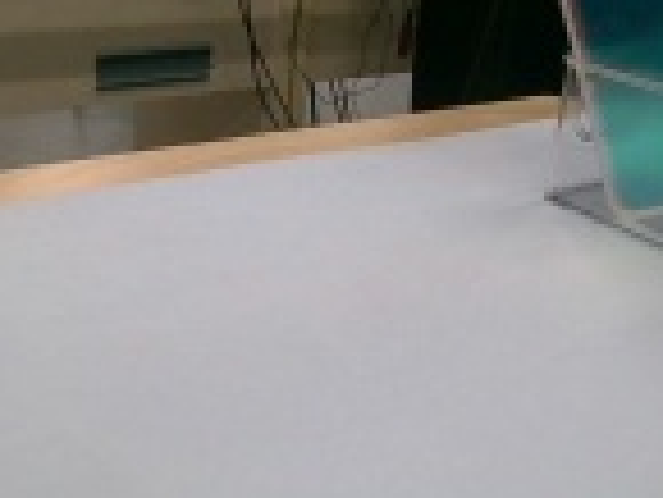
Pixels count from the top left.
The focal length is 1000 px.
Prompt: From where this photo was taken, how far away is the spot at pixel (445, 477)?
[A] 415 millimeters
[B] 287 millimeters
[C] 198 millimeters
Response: B

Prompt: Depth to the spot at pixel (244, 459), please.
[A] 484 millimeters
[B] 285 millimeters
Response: B

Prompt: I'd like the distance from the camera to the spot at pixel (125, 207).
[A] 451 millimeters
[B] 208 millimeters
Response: A

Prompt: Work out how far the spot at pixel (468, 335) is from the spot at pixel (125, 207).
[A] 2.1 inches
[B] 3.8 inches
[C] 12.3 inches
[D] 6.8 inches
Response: D

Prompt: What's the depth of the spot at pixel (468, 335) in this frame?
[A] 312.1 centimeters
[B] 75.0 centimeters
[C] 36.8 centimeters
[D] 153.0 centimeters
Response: C

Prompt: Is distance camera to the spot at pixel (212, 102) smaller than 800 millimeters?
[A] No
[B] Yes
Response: A

